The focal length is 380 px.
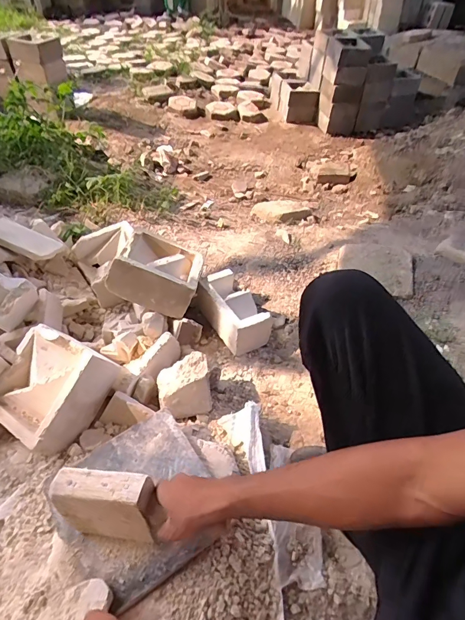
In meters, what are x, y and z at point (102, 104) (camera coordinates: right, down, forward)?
(-0.831, -1.314, 2.432)

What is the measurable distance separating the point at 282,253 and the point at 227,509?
900 millimetres

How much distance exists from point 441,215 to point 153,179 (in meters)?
1.34

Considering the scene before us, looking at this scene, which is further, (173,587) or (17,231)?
(17,231)

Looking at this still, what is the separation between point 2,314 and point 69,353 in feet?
0.61

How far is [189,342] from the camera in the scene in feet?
3.06

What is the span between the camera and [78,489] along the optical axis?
53.8cm

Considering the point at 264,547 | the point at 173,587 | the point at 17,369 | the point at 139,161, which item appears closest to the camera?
the point at 173,587

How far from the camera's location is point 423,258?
1.10 meters

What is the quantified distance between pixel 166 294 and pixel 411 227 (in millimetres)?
945

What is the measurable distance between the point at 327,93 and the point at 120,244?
1926 mm

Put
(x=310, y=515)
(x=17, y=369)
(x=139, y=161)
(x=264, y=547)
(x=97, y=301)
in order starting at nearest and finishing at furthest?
(x=310, y=515) < (x=264, y=547) < (x=17, y=369) < (x=97, y=301) < (x=139, y=161)

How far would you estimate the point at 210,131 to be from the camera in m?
2.38

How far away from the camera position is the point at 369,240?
1230mm

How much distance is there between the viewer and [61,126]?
1612mm

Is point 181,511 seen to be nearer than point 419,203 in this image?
Yes

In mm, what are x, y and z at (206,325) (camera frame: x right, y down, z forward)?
(-68, 40, 1013)

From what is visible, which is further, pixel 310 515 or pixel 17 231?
pixel 17 231

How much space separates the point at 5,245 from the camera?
101.6 cm

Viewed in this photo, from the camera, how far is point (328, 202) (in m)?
1.85

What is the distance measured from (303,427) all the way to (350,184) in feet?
5.05

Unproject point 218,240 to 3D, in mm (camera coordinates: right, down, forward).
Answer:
(-47, -235, 1277)

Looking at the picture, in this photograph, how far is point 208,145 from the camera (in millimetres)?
2290
